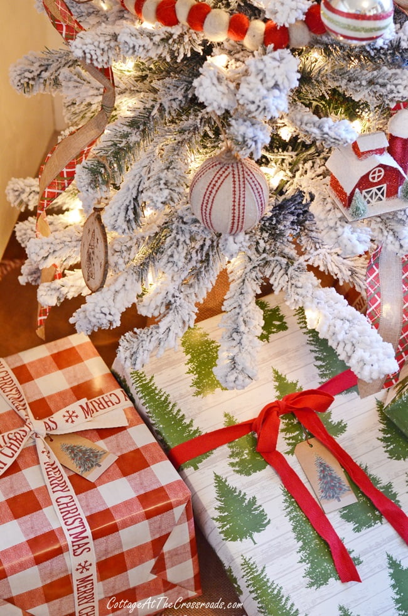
Check the length of the gift tag with tree image near <324, 475>. Measure in millimetres. Just the number.
85

Estimate the gift tag with tree image near <324, 475>'s real width, not how big it looks in the image. Measure in millimetres. Just the number.
39

